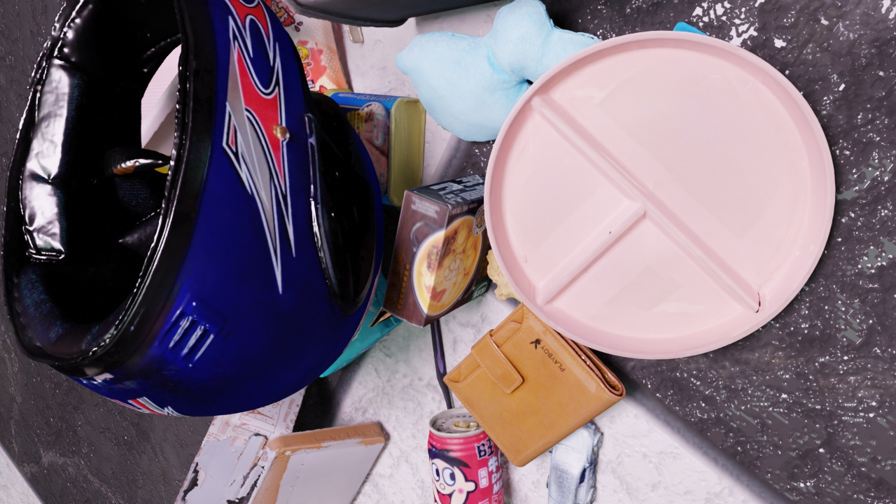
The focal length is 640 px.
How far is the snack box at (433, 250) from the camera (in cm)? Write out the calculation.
Edge pixels: (461, 177), (427, 325)
Physical size across the view ≈ 12.7 cm
Size in pixels = √((461 - 427)² + (325 - 177)²) = 152 px
Depth = focal length × physical size / size in pixels = 640 × 12.7 / 152 = 53.5 cm
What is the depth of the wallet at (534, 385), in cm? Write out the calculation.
Edge pixels: (489, 331), (574, 432)
Physical size across the view ≈ 11.0 cm
Size in pixels = √((574 - 489)² + (432 - 331)²) = 132 px
Depth = focal length × physical size / size in pixels = 640 × 11.0 / 132 = 53.3 cm
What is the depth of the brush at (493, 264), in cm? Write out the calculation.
Edge pixels: (683, 22), (494, 292)
Physical size across the view ≈ 25.4 cm
Size in pixels = √((683 - 494)² + (292 - 22)²) = 330 px
Depth = focal length × physical size / size in pixels = 640 × 25.4 / 330 = 49.3 cm
